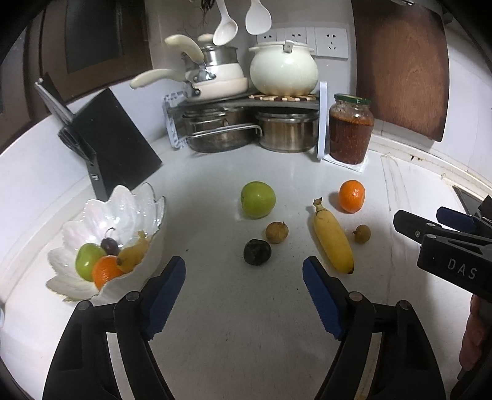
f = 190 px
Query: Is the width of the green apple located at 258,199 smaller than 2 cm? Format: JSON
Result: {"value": false}
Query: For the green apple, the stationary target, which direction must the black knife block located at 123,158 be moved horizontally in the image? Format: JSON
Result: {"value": "right"}
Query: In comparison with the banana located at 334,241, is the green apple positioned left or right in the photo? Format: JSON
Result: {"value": "left"}
